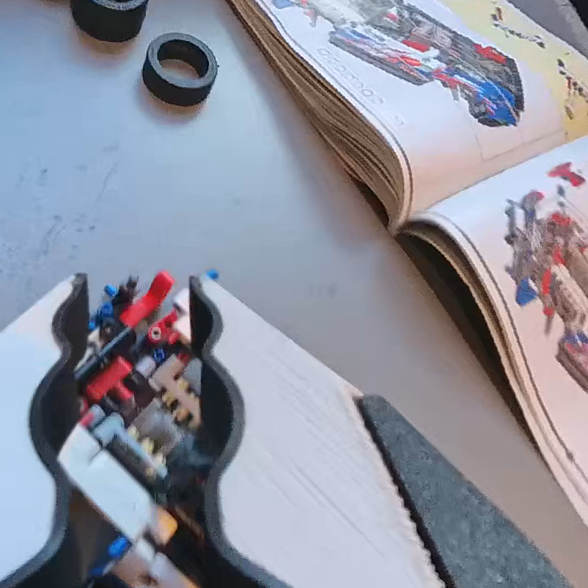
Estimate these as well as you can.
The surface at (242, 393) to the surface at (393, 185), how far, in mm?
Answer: About 283 millimetres apart.
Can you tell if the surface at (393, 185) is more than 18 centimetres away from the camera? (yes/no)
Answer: yes
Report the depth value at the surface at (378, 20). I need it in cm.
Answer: 42.8 centimetres from the camera.
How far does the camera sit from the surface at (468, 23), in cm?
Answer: Roughly 45.7 centimetres from the viewpoint.
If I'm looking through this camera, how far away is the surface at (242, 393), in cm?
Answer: 9.8 centimetres from the camera.
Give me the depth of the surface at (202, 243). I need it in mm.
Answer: About 319 millimetres.
